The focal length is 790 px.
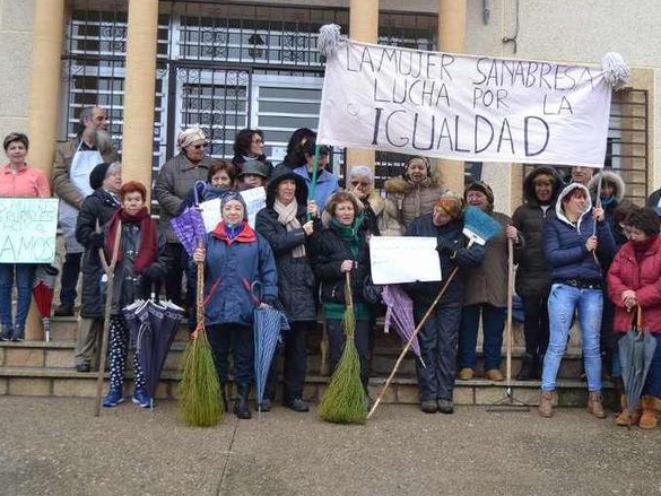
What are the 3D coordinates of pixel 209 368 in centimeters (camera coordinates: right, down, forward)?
(-84, 84, 553)

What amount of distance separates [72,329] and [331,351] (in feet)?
8.74

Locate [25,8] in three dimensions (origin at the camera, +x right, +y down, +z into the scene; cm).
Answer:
(-333, -262, 877)

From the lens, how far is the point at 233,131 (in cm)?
922

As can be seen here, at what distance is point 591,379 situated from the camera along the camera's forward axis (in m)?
6.08

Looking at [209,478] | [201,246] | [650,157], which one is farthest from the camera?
[650,157]

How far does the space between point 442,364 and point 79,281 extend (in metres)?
4.08

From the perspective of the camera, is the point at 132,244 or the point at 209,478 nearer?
the point at 209,478

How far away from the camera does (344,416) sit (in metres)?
5.58

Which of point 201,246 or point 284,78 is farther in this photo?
point 284,78

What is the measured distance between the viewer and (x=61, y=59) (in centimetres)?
860

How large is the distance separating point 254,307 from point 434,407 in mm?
1584

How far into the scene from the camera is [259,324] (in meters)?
5.75

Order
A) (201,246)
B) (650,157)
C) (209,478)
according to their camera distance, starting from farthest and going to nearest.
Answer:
(650,157), (201,246), (209,478)

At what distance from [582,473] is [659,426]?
4.96 ft

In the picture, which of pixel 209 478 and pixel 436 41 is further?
pixel 436 41

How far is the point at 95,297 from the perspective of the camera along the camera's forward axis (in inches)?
237

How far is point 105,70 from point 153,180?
1.37 m

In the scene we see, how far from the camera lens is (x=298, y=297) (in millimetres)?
5957

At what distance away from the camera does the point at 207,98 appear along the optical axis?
9.19m

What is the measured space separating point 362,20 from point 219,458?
4963 millimetres

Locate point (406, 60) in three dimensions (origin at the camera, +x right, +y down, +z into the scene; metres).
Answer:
(0.65, -1.60, 6.73)

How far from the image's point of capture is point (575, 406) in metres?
6.38
